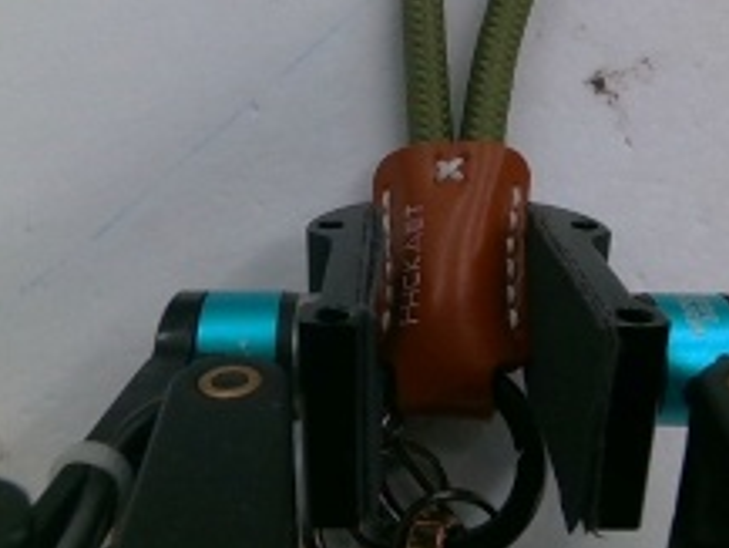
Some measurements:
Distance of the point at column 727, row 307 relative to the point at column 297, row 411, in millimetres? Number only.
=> 48
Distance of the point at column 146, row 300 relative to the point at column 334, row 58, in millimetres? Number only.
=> 51
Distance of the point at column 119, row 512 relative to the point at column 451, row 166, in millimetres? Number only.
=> 55
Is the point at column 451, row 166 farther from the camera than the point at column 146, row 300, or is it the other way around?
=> point at column 146, row 300
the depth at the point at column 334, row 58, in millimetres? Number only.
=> 124
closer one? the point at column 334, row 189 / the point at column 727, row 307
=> point at column 727, row 307
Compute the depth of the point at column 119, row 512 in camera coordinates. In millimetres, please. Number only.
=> 67
